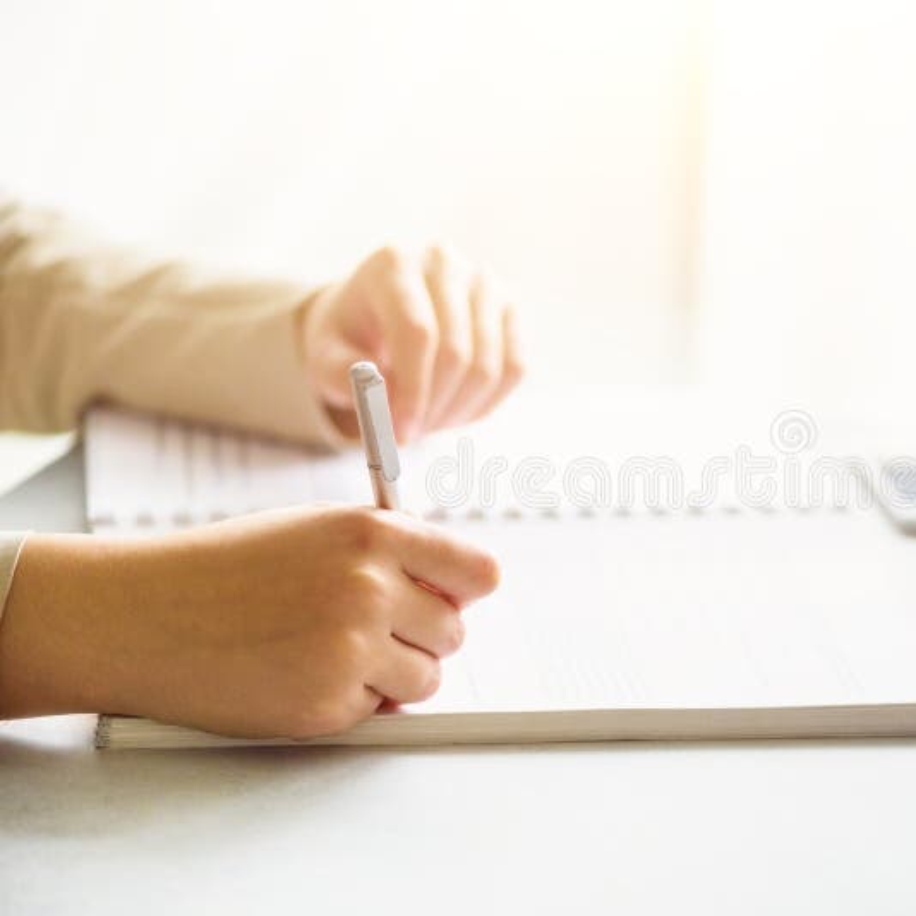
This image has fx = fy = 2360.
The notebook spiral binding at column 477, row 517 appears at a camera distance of 37.5in.
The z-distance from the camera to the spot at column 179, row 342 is 40.6in.
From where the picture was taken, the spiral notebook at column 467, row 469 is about 38.9in away.
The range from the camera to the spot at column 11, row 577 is 30.6in.
